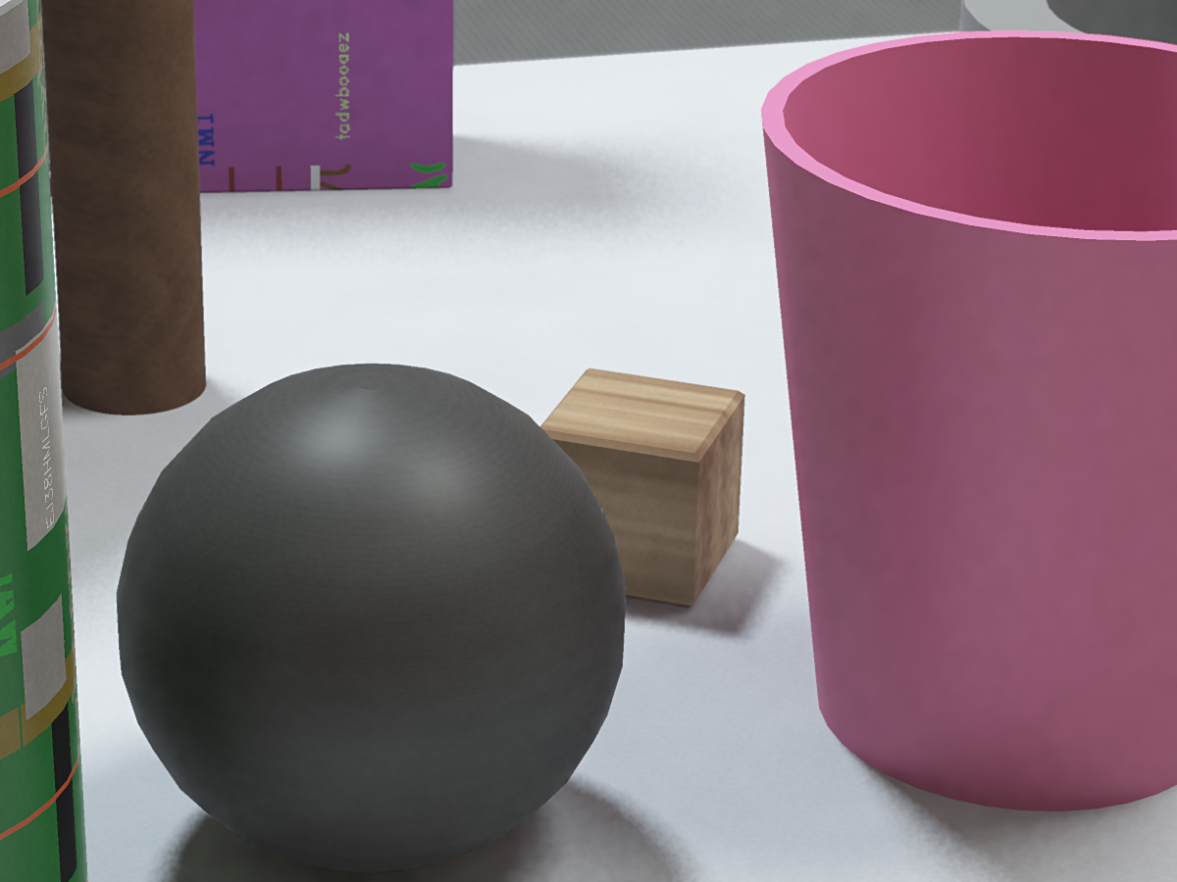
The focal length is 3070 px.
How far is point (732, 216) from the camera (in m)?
0.632
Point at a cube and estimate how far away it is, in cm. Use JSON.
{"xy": [658, 473], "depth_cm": 46.8}
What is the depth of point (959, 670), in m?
0.416
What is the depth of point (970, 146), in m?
0.453
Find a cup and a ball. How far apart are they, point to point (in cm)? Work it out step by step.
Cup: pixel (987, 406), depth ≈ 39.2 cm
Ball: pixel (371, 617), depth ≈ 36.9 cm
Gap across the image ≈ 8.1 cm
Depth gap = 39.2 - 36.9 = 2.3 cm
Straight-line distance = √(gap across the image² + depth gap²) = √(8.1² + 2.3²) = 8.4 cm
